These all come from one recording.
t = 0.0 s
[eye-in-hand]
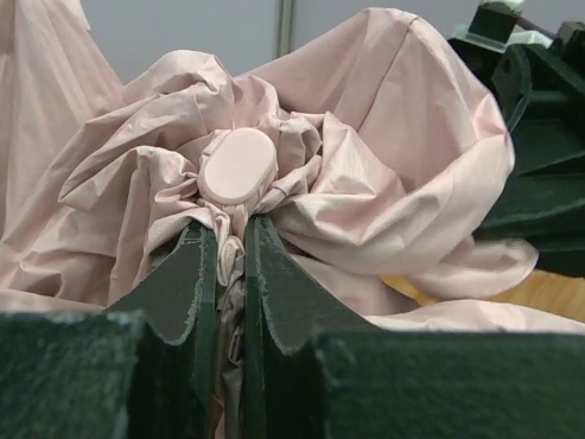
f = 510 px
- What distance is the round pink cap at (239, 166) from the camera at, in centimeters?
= 13.2
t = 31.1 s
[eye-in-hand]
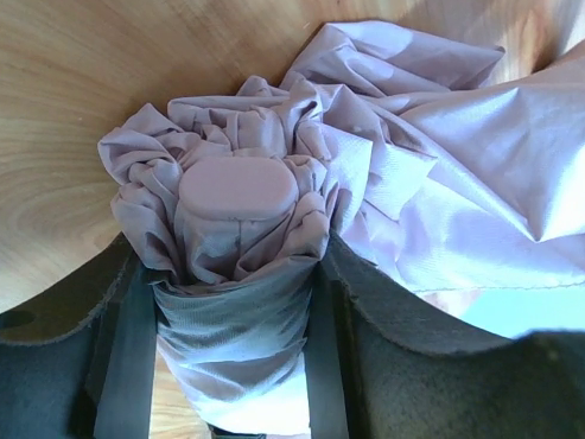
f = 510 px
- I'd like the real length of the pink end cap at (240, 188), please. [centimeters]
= 2.4
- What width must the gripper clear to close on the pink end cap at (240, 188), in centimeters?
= 1.4
